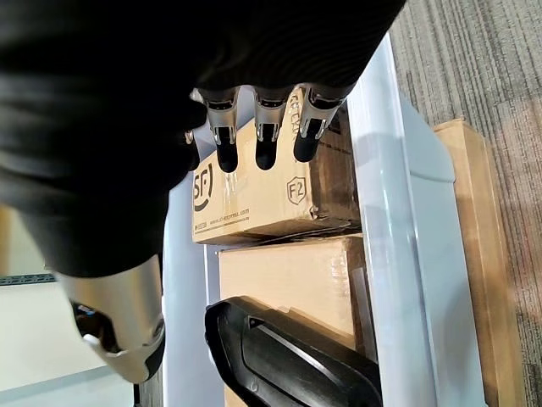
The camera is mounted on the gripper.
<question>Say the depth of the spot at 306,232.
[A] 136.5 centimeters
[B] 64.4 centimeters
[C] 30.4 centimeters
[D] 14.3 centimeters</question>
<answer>C</answer>
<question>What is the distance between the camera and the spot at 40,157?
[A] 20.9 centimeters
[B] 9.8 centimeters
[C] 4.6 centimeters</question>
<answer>C</answer>
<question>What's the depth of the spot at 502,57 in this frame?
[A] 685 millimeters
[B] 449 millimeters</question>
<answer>B</answer>
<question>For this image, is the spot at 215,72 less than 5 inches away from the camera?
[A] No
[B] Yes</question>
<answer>B</answer>
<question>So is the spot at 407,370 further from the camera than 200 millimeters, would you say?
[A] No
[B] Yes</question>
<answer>A</answer>
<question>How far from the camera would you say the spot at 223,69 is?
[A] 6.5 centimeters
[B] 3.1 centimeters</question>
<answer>A</answer>
